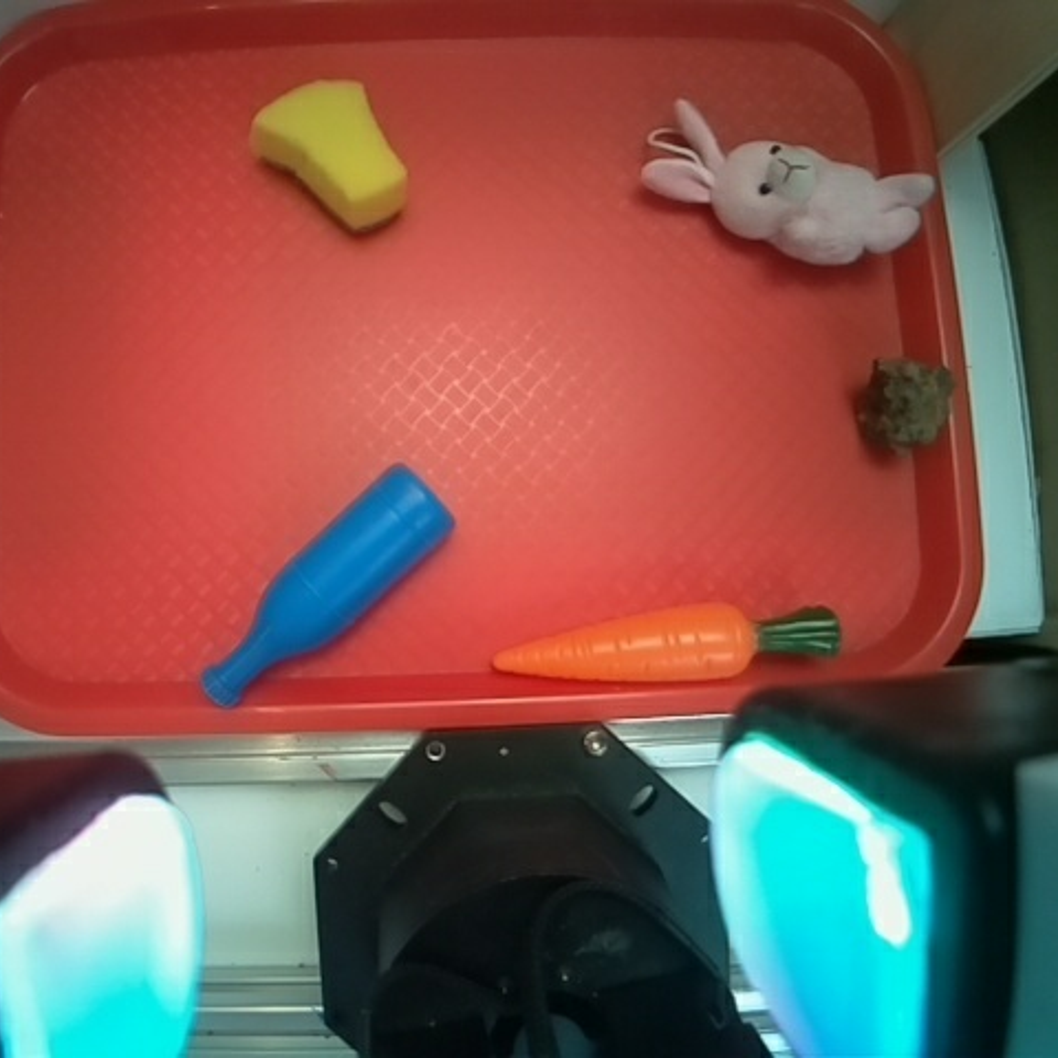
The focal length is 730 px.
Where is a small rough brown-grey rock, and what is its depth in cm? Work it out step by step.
Pixel: (909, 402)
Edge pixels: (895, 455), (910, 359)
Apparent size = √((910 − 895)² + (455 − 359)²) = 97 px
Real size ≈ 3.8 cm
Depth = focal length × real size ÷ apparent size = 730 × 3.8 ÷ 97 = 28.6 cm
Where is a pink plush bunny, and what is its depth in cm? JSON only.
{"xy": [794, 197], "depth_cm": 27.6}
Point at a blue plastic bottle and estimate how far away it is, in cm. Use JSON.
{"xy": [331, 578], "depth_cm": 26.0}
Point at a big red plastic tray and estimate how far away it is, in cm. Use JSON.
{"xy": [124, 441], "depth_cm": 29.0}
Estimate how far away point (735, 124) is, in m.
0.301
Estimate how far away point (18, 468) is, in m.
0.289
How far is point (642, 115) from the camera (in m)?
0.301
